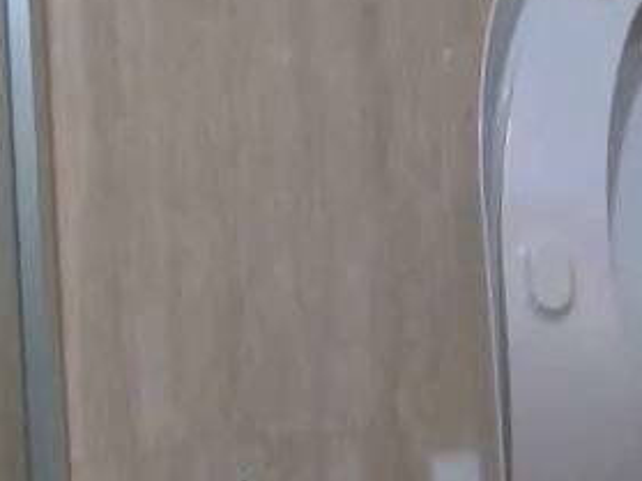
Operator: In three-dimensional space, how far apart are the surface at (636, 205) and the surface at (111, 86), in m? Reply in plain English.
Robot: Roughly 0.58 meters.
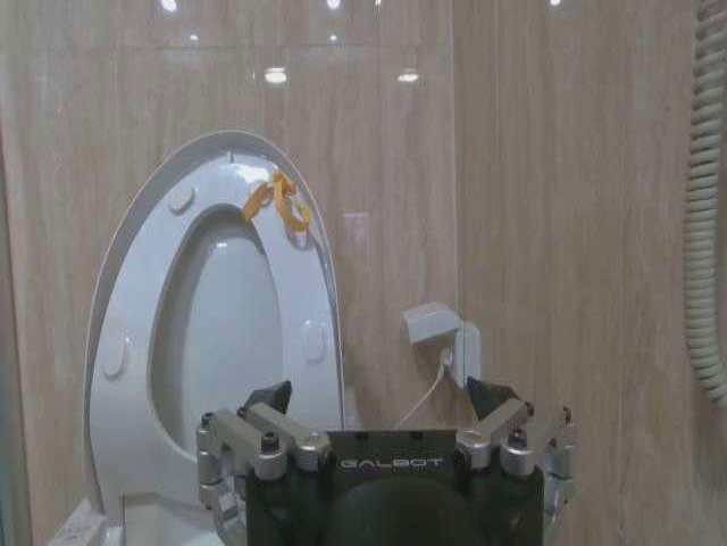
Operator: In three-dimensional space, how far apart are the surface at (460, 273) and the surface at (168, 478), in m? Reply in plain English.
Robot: Roughly 0.68 meters.
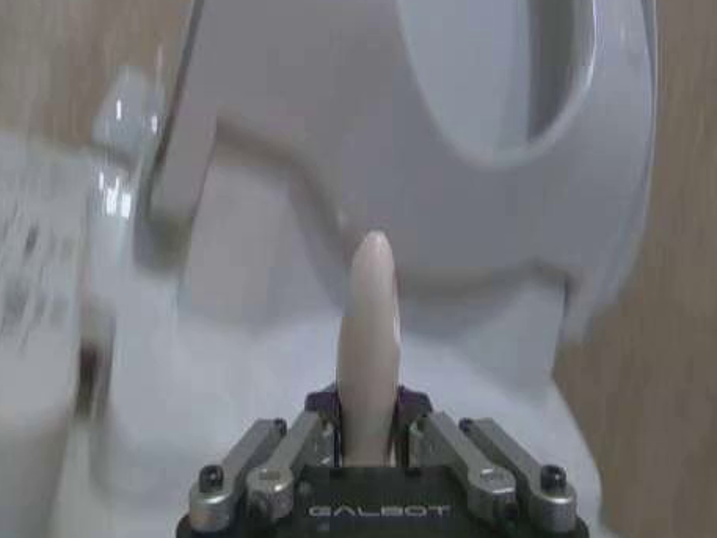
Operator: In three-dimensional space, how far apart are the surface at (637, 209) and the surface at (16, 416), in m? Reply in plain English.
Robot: Roughly 0.46 meters.
